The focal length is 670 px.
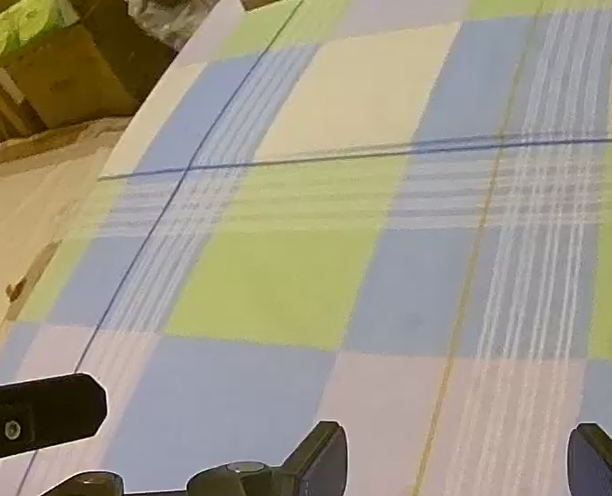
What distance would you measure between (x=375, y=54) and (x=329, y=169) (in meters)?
0.15

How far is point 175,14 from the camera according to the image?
1.34 meters

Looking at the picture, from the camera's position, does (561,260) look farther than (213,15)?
No

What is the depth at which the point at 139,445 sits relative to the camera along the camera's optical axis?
0.42m

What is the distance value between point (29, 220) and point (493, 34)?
1.05m

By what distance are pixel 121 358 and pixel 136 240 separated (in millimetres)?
126

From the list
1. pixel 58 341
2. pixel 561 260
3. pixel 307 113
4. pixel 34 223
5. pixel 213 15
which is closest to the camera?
pixel 561 260

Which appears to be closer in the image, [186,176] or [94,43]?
[186,176]

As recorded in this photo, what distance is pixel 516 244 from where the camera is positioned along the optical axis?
40.0 centimetres

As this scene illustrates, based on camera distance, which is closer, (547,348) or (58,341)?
(547,348)

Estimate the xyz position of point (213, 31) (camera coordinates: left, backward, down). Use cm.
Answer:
(12.0, -79.7, -26.0)

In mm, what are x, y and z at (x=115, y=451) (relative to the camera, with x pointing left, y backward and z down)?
(131, -429, 132)

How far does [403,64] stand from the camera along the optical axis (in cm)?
58.3

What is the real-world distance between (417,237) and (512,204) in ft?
0.21

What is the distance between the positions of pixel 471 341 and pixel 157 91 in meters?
0.52

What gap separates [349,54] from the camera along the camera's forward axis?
2.070ft

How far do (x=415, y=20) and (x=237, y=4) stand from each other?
0.935ft

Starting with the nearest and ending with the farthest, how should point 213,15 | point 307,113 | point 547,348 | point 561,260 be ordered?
point 547,348 < point 561,260 < point 307,113 < point 213,15

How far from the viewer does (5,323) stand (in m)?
1.11

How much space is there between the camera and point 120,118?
1.41m

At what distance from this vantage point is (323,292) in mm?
444

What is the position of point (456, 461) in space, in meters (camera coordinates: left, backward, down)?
(-0.073, -0.324, 0.107)

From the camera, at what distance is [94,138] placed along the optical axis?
1.39 m
